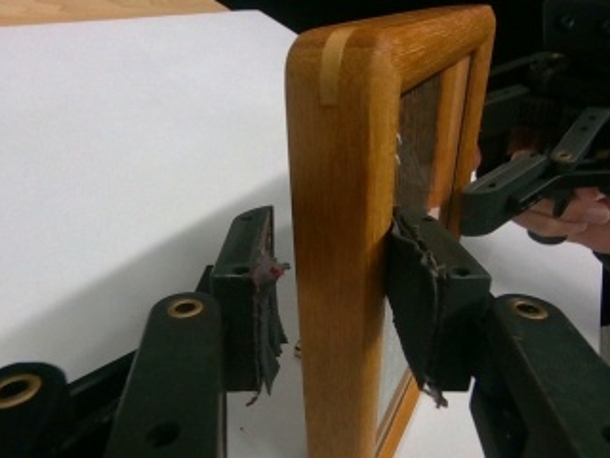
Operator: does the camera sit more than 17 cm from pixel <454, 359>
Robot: Nope.
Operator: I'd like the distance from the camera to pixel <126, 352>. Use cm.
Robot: Approx. 18.0 cm.
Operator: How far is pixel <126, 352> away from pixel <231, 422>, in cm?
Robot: Approx. 5.5 cm.
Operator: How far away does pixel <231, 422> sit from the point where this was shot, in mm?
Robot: Approx. 175 mm.
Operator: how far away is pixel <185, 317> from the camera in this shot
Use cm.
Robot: Approx. 6.8 cm.
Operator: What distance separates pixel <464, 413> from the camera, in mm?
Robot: Approx. 223 mm.
